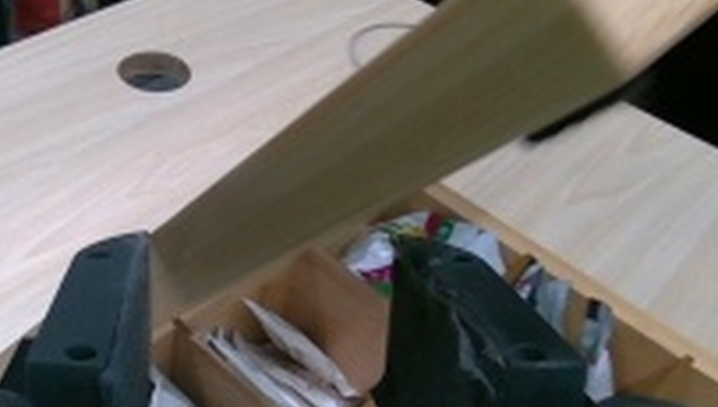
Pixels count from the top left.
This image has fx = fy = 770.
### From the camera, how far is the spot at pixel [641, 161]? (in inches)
21.7in

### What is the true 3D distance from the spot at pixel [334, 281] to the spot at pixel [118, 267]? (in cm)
21.8cm

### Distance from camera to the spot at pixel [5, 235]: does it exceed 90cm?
no

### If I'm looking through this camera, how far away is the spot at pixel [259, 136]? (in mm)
485mm

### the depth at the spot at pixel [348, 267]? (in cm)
31.3cm

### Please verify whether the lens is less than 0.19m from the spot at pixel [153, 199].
no

